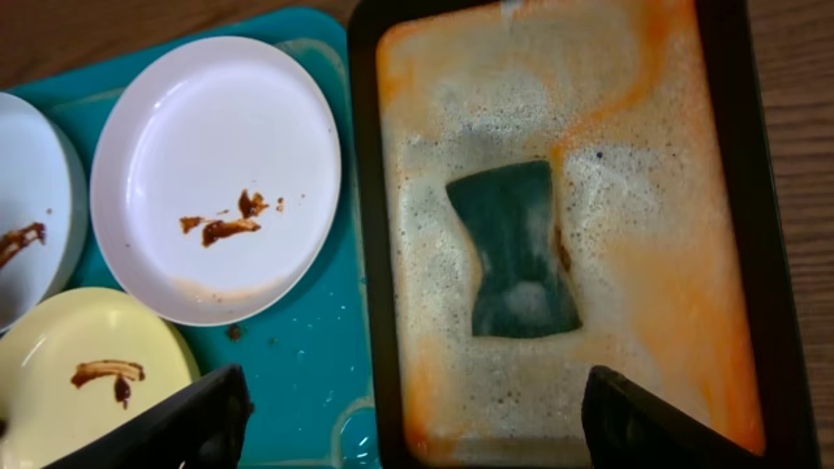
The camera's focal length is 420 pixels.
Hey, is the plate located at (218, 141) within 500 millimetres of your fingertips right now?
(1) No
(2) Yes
2
